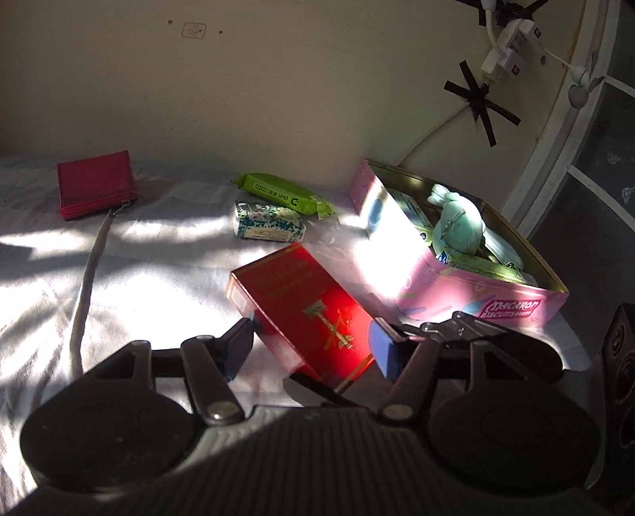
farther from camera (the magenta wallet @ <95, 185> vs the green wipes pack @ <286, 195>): The green wipes pack.
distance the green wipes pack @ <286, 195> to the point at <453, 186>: 16.0 inches.
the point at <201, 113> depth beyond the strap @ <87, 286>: 7.5 inches.
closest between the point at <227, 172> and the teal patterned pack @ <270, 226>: The teal patterned pack @ <270, 226>.
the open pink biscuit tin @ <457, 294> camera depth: 10.7 inches.
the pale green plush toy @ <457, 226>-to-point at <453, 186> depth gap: 9.6 inches.
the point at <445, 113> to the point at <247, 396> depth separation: 11.0 inches.
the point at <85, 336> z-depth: 6.6 inches.
